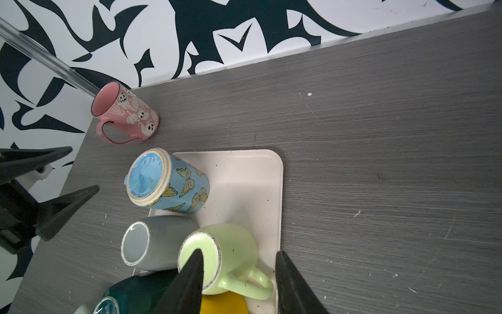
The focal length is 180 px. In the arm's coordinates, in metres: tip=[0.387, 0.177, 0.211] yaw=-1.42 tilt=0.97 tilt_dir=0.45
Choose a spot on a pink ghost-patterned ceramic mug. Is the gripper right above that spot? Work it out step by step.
Pink ghost-patterned ceramic mug: at (117, 107)
Going straight down, the gripper lands at: (295, 252)
Error right in the picture ≈ -0.318 m
Error up in the picture ≈ 0.254 m
Picture right, in the arm's axes = (cos(yaw), sin(yaw)) = (cos(-1.42), sin(-1.42)) = (0.150, -0.989)
Picture up, in the arm's axes = (-sin(yaw), cos(yaw)) = (0.989, 0.150)
Move = error right · picture right + error up · picture up = -0.318 · (0.150, -0.989) + 0.254 · (0.989, 0.150) = (0.204, 0.353) m
Goal = tip + move = (0.387, 0.177) + (0.204, 0.353) = (0.591, 0.530) m
Distance to move = √(0.204² + 0.353²) = 0.408 m
Lined up (within 0.02 m)? 0.408 ≥ 0.02, so no
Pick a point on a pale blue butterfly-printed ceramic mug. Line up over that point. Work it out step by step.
Pale blue butterfly-printed ceramic mug: at (164, 183)
Going straight down, the gripper lands at: (295, 252)
Error right in the picture ≈ -0.154 m
Error up in the picture ≈ 0.080 m
Picture right, in the arm's axes = (cos(yaw), sin(yaw)) = (cos(-1.42), sin(-1.42)) = (0.150, -0.989)
Picture up, in the arm's axes = (-sin(yaw), cos(yaw)) = (0.989, 0.150)
Move = error right · picture right + error up · picture up = -0.154 · (0.150, -0.989) + 0.080 · (0.989, 0.150) = (0.056, 0.164) m
Goal = tip + move = (0.387, 0.177) + (0.056, 0.164) = (0.443, 0.341) m
Distance to move = √(0.056² + 0.164²) = 0.173 m
Lined up already (within 0.02 m)? 0.173 ≥ 0.02, so no
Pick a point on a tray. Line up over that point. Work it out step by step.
Tray: at (244, 173)
Going straight down, the gripper lands at: (295, 252)
Error right in the picture ≈ -0.078 m
Error up in the picture ≈ 0.122 m
Picture right, in the arm's axes = (cos(yaw), sin(yaw)) = (cos(-1.42), sin(-1.42)) = (0.150, -0.989)
Picture up, in the arm's axes = (-sin(yaw), cos(yaw)) = (0.989, 0.150)
Move = error right · picture right + error up · picture up = -0.078 · (0.150, -0.989) + 0.122 · (0.989, 0.150) = (0.109, 0.095) m
Goal = tip + move = (0.387, 0.177) + (0.109, 0.095) = (0.496, 0.272) m
Distance to move = √(0.109² + 0.095²) = 0.145 m
Lined up already (within 0.02 m)? 0.145 ≥ 0.02, so no
